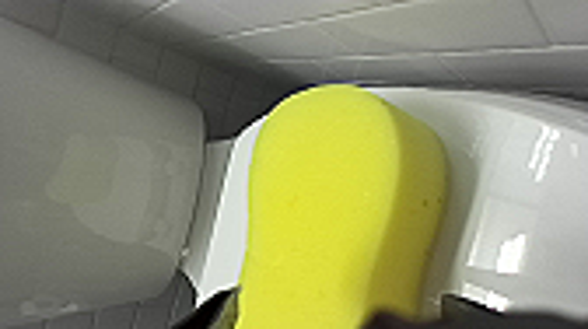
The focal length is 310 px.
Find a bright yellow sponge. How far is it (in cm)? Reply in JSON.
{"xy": [348, 169], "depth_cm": 16.3}
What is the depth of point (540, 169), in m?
0.15
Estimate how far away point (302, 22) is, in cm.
28.1
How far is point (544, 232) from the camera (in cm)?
14.6
